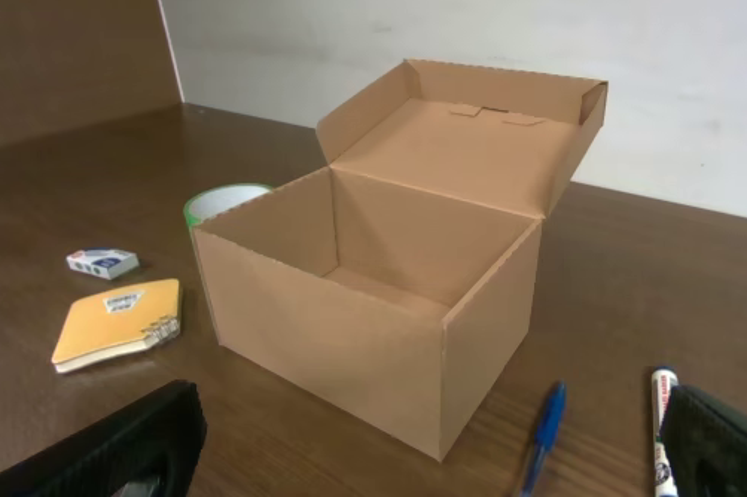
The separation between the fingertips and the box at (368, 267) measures 0.35 m.
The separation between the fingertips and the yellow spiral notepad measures 0.36 m.
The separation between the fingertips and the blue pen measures 0.22 m.
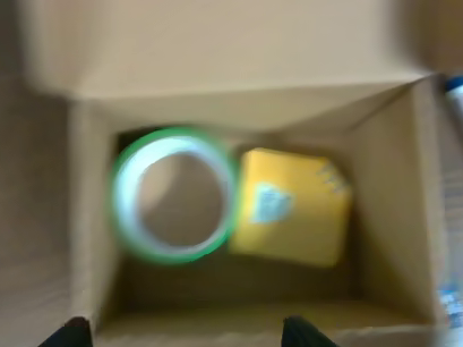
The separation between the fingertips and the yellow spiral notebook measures 0.20 m.
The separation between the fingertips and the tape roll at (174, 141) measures 0.18 m.
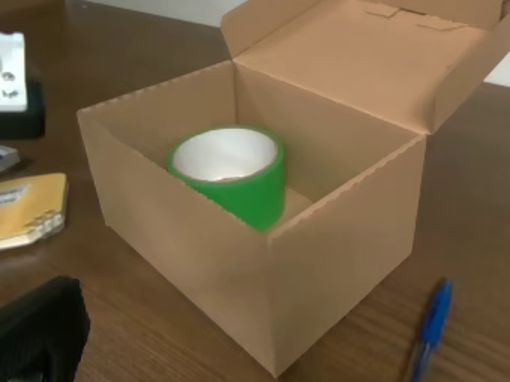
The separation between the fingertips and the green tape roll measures 0.30 m.
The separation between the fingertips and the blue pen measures 0.22 m.
